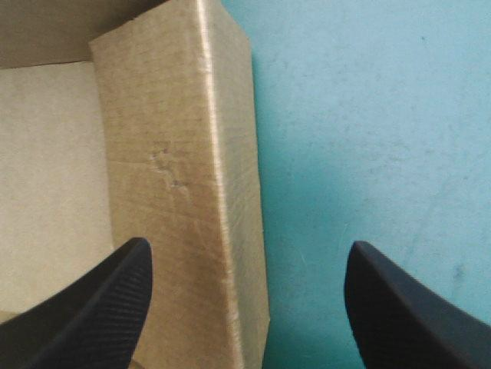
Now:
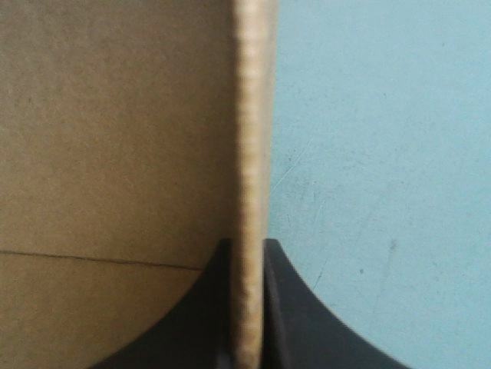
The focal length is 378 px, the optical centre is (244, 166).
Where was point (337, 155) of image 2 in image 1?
[359, 155]
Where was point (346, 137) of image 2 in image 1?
[368, 124]
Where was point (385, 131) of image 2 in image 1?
[430, 100]
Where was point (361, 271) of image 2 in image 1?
hidden
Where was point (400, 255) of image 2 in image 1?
[471, 285]
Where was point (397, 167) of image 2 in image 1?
[455, 154]
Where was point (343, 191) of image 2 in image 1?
[373, 206]
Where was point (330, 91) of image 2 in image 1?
[334, 55]
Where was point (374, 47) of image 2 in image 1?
out of view
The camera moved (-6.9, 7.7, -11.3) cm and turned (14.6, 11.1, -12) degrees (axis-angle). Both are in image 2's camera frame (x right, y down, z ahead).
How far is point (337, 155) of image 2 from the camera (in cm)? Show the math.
Match in image 1: (359, 155)
Lens distortion: small
Corrected for the turn = (359, 155) rotated by (-14.6, -11.1, 12) degrees = (275, 268)
Disparity in y = 268 - 155 = 113 px
Pixels from centre = 268 - 166 = 102 px
Depth = (focal length * move down - pixels from centre * move ahead) / disparity = (378 * 7.7 - 102 * (-11.3)) / 113 = (2910.6 - (-1152.6)) / 113 = 4063.2 / 113 = 36.0 cm
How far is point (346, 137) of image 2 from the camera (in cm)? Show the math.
Match in image 1: (368, 124)
Lens distortion: small
Corrected for the turn = (368, 124) rotated by (-14.6, -11.1, 12) degrees = (288, 239)
Disparity in y = 239 - 137 = 102 px
Pixels from centre = 239 - 166 = 73 px
Depth = (focal length * move down - pixels from centre * move ahead) / disparity = (378 * 7.7 - 73 * (-11.3)) / 102 = (2910.6 - (-824.9)) / 102 = 3735.5 / 102 = 36.6 cm
